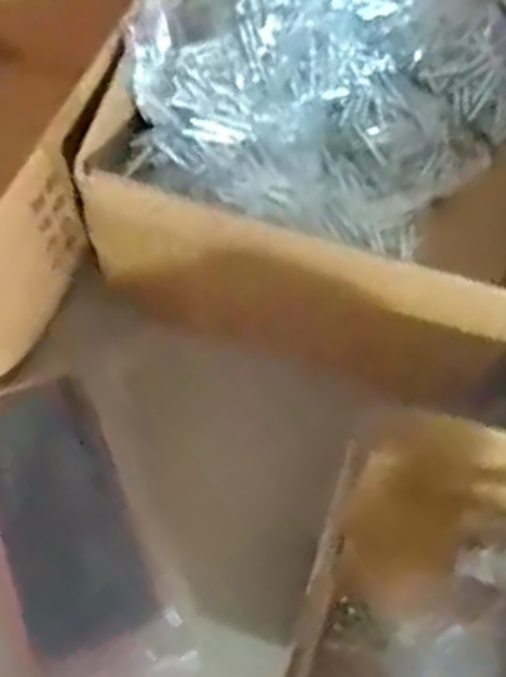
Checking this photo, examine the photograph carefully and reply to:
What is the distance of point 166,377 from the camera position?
1.916 ft

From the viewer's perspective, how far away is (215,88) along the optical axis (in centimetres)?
53.2

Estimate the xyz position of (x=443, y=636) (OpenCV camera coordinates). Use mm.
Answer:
(94, 147, 466)

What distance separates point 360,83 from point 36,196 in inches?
8.92

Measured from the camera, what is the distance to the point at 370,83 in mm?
615

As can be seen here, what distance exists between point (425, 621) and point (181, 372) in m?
0.212

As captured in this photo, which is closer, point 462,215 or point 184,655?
point 184,655

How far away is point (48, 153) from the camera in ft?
1.690

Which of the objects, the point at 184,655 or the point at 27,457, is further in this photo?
the point at 27,457

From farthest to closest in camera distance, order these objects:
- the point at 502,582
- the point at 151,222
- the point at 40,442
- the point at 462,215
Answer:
1. the point at 462,215
2. the point at 40,442
3. the point at 151,222
4. the point at 502,582

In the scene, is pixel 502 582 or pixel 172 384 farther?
pixel 172 384

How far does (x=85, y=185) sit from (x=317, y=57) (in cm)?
18.1

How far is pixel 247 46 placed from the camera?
55.9 centimetres

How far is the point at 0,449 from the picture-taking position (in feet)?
1.821

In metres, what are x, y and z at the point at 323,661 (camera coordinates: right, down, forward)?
(0.035, 0.159, 0.464)

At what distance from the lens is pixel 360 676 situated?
0.462m

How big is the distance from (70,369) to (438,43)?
32.1 centimetres

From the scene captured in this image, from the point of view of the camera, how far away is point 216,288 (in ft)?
1.755

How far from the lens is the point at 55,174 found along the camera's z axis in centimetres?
52.6

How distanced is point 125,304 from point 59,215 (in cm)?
7.2

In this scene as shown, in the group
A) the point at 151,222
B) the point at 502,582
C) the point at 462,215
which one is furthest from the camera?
the point at 462,215

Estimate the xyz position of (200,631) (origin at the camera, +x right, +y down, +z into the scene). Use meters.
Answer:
(-0.029, 0.159, 0.507)

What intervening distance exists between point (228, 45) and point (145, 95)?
6.1 centimetres
